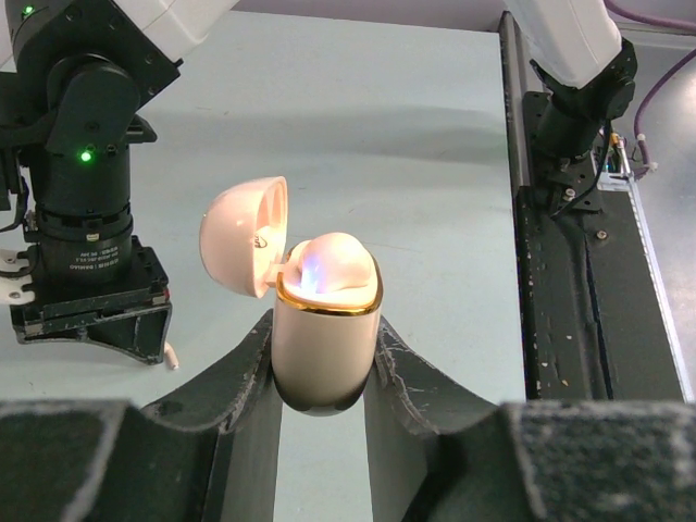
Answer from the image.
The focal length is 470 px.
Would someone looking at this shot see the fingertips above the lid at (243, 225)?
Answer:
no
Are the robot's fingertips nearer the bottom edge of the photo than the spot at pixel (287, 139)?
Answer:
yes
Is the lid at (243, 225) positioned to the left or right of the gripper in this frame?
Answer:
left
